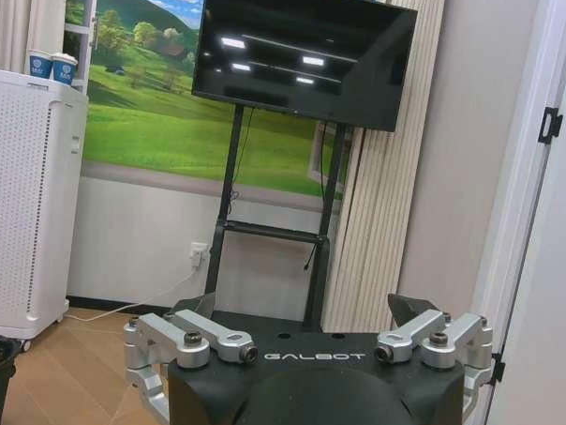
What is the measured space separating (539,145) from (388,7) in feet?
2.974

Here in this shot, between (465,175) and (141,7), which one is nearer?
(465,175)

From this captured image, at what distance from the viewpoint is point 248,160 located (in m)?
1.953

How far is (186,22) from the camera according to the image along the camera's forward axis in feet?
6.028

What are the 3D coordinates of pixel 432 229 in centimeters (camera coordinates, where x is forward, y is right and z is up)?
(176.7, 72.2, -8.2)

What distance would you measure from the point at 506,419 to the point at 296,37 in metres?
1.802

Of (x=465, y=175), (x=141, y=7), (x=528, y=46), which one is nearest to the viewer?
(x=528, y=46)

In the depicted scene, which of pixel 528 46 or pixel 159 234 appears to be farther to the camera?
pixel 159 234

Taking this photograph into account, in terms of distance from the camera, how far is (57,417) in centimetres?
113.2

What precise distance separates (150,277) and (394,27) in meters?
1.737

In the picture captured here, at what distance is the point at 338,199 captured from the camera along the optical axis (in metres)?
2.013

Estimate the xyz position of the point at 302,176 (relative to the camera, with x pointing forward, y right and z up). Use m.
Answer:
(1.998, 0.104, 0.192)

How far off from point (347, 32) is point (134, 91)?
1.074 m

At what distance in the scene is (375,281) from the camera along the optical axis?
1.954m

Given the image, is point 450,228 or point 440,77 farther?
point 440,77

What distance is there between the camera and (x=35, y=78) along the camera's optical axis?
133.8cm

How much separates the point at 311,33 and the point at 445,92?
0.733m

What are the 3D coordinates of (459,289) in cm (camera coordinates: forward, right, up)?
(151.7, 73.6, -32.1)

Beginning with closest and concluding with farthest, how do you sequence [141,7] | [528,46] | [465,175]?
[528,46]
[465,175]
[141,7]

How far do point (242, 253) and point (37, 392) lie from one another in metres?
1.057

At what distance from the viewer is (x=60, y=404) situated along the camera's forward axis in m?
1.191

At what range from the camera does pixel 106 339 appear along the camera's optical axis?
1661 mm

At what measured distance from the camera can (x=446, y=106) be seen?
180.4 centimetres
